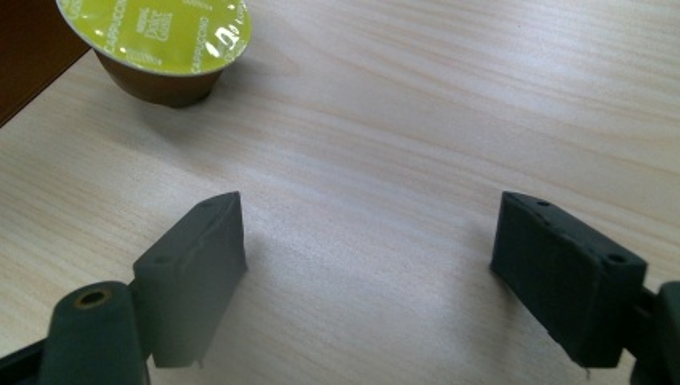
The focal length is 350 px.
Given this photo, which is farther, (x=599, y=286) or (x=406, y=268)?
(x=406, y=268)

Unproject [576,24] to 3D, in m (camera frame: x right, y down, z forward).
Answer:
(0.104, -0.073, 0.152)

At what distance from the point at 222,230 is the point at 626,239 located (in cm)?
12.1

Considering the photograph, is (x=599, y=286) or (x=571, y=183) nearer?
(x=599, y=286)

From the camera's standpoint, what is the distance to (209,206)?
84 millimetres

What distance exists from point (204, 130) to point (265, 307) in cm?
6.9

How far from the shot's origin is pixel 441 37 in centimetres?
14.9

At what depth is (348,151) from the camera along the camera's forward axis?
125 millimetres

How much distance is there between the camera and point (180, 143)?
0.127 m

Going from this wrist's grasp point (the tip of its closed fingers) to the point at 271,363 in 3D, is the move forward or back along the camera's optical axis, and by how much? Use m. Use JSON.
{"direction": "back", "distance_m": 0.017}

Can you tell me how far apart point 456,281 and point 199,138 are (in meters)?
0.101

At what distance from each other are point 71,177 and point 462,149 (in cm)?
13.8

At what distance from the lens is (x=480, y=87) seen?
13.7 cm

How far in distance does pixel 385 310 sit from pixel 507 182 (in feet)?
0.199

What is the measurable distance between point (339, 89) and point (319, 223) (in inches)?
2.23

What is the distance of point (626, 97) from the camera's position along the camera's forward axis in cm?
13.4

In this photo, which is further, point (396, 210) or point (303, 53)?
point (303, 53)

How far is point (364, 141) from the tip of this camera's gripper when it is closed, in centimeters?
2.8

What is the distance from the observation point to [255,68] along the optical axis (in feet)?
0.467

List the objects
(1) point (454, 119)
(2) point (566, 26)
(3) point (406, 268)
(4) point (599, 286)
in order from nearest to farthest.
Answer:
(4) point (599, 286) → (3) point (406, 268) → (1) point (454, 119) → (2) point (566, 26)

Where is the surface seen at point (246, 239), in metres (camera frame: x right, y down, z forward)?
(-0.030, 0.015, 0.111)

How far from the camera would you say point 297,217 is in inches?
4.48

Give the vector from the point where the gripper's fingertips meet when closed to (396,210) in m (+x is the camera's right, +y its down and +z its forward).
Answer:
(0.010, 0.000, 0.002)

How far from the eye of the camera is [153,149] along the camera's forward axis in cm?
12.5

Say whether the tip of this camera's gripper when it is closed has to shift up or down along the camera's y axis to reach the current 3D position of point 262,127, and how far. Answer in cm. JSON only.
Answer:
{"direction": "up", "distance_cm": 3.0}

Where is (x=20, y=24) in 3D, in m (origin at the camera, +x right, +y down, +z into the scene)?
(-0.112, -0.058, 0.122)

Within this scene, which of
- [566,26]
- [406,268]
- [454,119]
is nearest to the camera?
[406,268]
